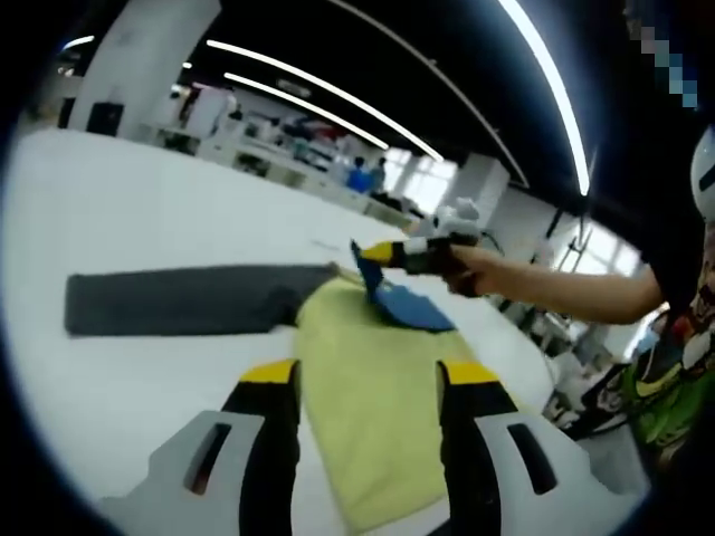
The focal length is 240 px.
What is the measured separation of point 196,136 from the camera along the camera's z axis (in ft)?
5.01

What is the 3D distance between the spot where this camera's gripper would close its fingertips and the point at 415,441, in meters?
0.15

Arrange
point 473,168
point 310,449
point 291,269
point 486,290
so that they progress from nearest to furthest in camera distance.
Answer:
point 310,449 < point 486,290 < point 291,269 < point 473,168

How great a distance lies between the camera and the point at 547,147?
2.56 metres

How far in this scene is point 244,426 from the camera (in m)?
0.05

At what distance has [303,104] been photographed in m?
5.09

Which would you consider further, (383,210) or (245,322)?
(383,210)

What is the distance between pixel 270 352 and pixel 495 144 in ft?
14.70

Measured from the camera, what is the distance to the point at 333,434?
16.2 cm

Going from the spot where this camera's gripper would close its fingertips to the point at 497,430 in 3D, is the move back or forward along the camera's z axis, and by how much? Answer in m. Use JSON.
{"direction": "back", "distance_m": 0.072}

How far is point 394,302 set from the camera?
1.501ft

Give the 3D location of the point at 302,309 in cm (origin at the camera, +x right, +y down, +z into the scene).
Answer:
(-8.3, 6.1, 29.4)

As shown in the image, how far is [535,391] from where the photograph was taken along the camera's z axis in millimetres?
364

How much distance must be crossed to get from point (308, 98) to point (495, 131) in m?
4.67

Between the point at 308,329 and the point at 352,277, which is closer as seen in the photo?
the point at 308,329

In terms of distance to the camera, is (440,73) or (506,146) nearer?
(440,73)

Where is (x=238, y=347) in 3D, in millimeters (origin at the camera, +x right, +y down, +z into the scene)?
(-126, 84, 198)

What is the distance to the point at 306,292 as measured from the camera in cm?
34.6

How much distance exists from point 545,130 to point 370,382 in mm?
3780

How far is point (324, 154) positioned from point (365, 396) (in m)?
6.08

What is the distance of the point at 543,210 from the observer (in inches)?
149.15

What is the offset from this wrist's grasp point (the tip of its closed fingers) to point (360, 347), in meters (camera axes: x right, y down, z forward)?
(-0.006, 0.059, 0.166)

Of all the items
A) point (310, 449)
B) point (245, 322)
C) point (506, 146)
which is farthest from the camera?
point (506, 146)

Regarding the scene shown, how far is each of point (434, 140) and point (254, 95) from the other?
472.0 cm

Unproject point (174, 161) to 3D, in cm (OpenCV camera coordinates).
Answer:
(-69.9, -36.7, 59.2)

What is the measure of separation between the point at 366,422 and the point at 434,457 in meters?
0.08

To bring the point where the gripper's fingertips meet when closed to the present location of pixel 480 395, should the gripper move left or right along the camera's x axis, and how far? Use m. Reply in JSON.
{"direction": "right", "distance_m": 0.047}
